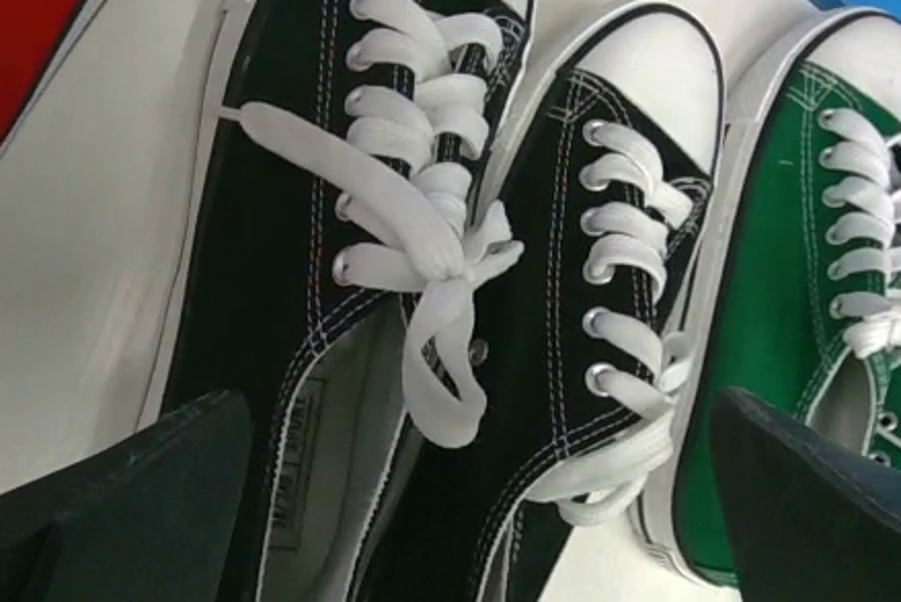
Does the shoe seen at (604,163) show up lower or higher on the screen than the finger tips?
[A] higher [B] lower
[A] higher
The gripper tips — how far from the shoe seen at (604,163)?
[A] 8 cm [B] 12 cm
[B] 12 cm
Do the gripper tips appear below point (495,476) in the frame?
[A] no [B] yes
[A] no
